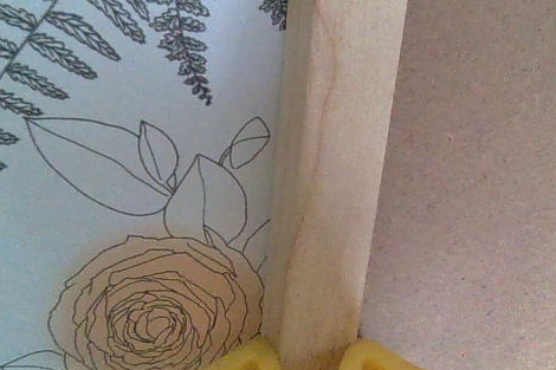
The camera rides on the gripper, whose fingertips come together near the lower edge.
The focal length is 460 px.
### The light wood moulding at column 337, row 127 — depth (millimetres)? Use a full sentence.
The image puts the light wood moulding at column 337, row 127 at a depth of 78 millimeters.

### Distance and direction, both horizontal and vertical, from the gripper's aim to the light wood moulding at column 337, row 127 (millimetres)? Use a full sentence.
The lateral and vertical move bringing the gripper in line with the light wood moulding at column 337, row 127 is 5 millimeters right and 48 millimeters up.

